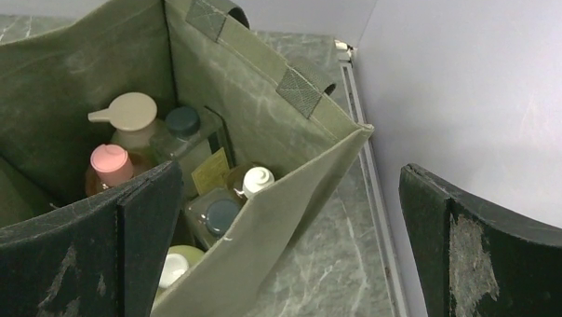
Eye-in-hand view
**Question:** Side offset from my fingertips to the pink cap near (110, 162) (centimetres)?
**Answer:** 17.0 cm left.

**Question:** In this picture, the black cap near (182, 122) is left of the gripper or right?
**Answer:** Left.

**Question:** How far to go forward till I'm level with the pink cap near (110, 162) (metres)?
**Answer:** 0.097 m.

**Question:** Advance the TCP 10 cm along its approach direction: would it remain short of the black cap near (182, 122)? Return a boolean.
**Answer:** True

